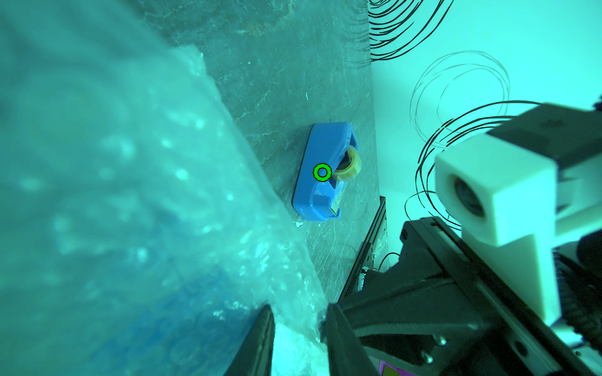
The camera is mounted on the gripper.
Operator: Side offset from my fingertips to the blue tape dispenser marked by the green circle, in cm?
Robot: 2.7 centimeters right
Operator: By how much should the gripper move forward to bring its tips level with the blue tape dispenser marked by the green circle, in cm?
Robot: 16.5 centimeters
